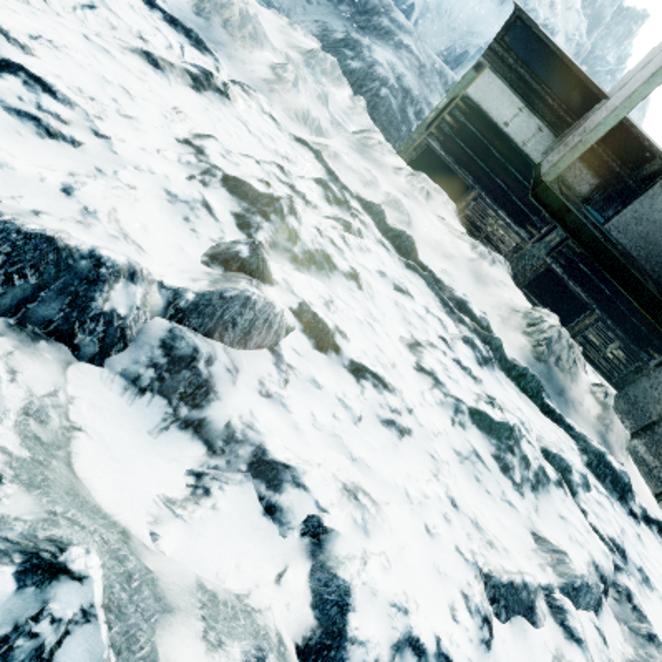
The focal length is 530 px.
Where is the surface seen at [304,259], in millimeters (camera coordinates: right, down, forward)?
(-177, -508, 3685)

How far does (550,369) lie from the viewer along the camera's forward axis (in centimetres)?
788

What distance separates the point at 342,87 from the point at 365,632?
512 inches

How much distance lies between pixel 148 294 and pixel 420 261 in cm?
550

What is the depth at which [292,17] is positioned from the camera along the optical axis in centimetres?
1443

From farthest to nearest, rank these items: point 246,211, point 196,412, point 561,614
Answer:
1. point 246,211
2. point 561,614
3. point 196,412

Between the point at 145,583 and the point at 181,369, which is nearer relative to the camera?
the point at 145,583

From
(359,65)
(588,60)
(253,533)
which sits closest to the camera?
(253,533)

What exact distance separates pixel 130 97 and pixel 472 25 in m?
32.4

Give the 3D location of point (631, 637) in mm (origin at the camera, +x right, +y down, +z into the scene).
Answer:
(1981, 2000, 3566)

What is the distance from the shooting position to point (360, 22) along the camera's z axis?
53.1 ft

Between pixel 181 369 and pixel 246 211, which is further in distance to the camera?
pixel 246 211

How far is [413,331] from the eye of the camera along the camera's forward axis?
4.64 metres

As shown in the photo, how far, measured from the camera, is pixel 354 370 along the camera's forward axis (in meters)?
3.00

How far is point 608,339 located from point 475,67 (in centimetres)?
626

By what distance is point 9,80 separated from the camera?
2.52 m

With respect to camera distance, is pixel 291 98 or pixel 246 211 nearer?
pixel 246 211

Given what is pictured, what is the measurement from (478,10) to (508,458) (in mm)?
34325

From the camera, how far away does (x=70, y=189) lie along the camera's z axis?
2284 millimetres

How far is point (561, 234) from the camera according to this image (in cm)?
1043

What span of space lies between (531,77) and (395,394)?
8.54 meters

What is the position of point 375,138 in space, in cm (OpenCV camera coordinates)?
(90, -381, 1016)

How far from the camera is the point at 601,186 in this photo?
841cm
